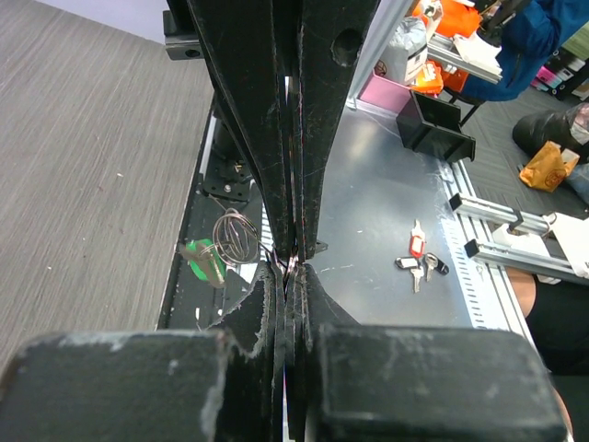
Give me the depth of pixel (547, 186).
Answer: That's 2783 mm.
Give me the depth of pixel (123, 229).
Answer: That's 458 mm.
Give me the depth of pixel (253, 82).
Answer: That's 97 mm.
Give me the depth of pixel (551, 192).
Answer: That's 2836 mm.
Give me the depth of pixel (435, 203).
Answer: That's 731 mm.
